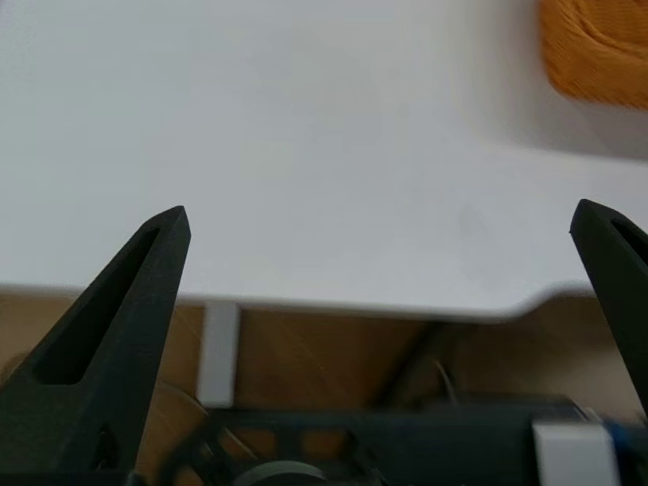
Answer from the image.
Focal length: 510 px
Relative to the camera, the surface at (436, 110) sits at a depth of 41.0 centimeters.
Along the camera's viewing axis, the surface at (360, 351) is 97.2 centimeters out.
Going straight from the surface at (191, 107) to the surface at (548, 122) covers 28.7 centimeters.
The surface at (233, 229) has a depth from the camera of 35.2 centimeters.
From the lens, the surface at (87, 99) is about 38.0 centimeters away.
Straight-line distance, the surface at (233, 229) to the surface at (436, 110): 19.1 centimeters.
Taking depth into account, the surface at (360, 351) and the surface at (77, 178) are 70.6 centimeters apart.
